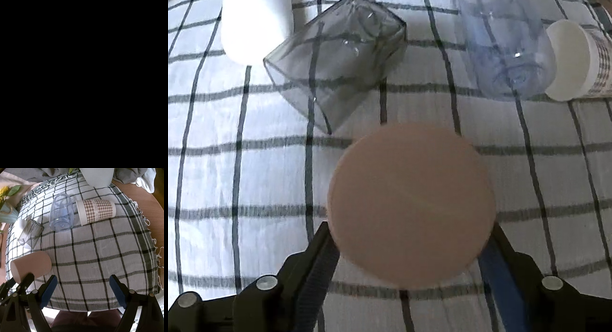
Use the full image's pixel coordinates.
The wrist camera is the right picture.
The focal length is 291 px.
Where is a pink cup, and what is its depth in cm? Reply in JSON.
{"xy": [411, 206], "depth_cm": 8.2}
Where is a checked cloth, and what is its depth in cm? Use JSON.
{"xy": [176, 164], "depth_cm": 18.9}
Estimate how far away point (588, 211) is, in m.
0.208
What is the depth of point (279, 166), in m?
0.200
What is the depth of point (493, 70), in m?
0.196
